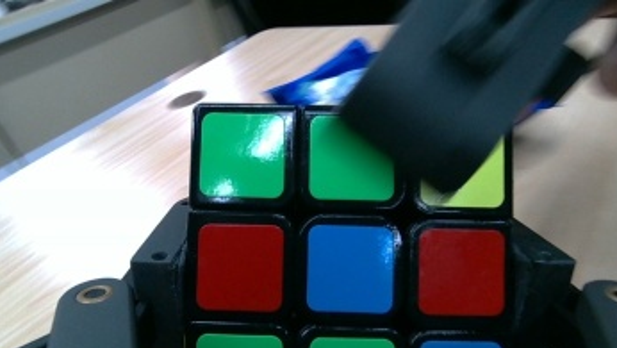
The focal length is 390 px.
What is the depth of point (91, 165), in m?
0.405
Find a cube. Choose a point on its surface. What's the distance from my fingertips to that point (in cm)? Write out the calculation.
Where the fingertips would meet: pixel (324, 221), depth ≈ 11.2 cm
Cube: pixel (348, 268), depth ≈ 7.0 cm
Forward = object depth - fingertip depth = 7.0 - 11.2 = -4.2 cm
Right of the fingertips ≈ 0.1 cm
Down from the fingertips ≈ 0.8 cm
Distance = √(forward² + right² + down²) = √((-4.2)² + 0.1² + 0.8²) = 4.3 cm
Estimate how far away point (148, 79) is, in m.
1.625
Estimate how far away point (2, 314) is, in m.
0.256
